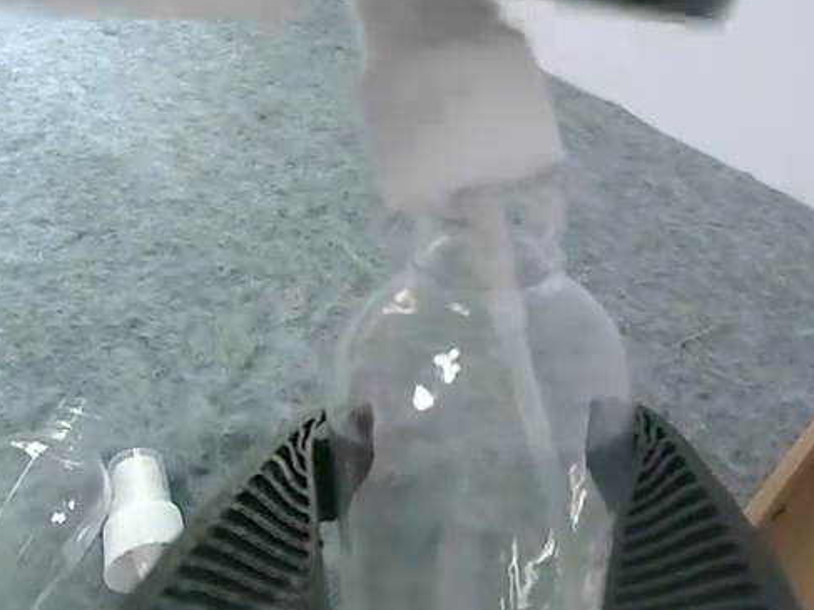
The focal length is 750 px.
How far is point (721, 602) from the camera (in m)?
0.082
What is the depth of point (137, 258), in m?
0.317
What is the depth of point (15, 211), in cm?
32.5
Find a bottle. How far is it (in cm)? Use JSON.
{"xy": [477, 361], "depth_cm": 11.1}
